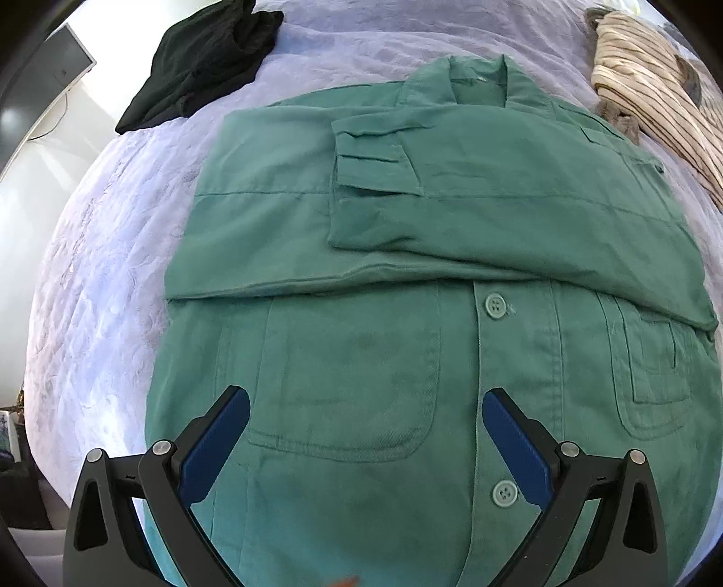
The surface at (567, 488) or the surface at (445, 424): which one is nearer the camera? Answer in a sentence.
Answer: The surface at (567, 488) is nearer.
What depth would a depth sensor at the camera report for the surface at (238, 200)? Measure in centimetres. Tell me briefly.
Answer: Approximately 20.8 centimetres.
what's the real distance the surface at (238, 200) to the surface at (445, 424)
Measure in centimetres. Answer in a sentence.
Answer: They're about 22.4 centimetres apart.
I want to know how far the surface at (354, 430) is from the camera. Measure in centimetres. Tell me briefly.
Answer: 14.6 centimetres from the camera.
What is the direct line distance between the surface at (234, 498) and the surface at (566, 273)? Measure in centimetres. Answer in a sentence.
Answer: It comes to 26.2 centimetres.
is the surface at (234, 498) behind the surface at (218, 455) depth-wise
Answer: Yes.
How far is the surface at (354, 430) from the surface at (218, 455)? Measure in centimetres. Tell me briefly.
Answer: Approximately 8.4 centimetres.
